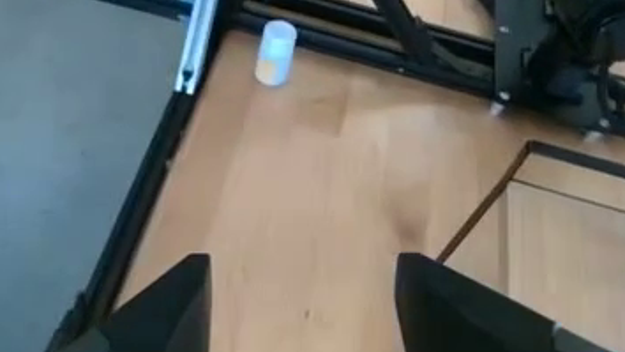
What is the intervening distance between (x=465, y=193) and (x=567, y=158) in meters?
0.198

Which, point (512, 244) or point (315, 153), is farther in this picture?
point (315, 153)

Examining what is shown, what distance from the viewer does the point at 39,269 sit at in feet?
3.927

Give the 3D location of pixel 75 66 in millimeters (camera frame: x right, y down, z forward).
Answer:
(-657, -303, 1530)

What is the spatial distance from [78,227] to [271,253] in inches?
36.85

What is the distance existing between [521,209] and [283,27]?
0.943 ft

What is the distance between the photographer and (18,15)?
1.591 metres

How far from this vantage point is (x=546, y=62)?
621 mm

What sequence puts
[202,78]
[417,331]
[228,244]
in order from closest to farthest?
[417,331], [228,244], [202,78]

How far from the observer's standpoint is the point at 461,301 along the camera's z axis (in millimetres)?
86

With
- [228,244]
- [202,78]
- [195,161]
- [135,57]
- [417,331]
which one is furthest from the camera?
[135,57]

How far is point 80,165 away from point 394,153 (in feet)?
3.340

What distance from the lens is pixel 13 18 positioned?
1.578 m

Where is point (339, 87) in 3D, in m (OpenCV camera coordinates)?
(0.027, -0.092, 0.611)

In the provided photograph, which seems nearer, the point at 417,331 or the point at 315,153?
the point at 417,331

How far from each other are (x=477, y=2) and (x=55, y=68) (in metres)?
1.196

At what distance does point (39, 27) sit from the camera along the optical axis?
1.582 m

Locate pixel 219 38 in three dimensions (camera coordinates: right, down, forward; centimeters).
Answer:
(-10.0, -14.6, 60.7)

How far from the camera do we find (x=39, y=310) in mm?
1151

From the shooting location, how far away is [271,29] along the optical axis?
550mm

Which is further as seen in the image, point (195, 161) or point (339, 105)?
point (339, 105)

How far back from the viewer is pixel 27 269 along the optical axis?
1.191 m

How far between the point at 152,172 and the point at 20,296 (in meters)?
0.851
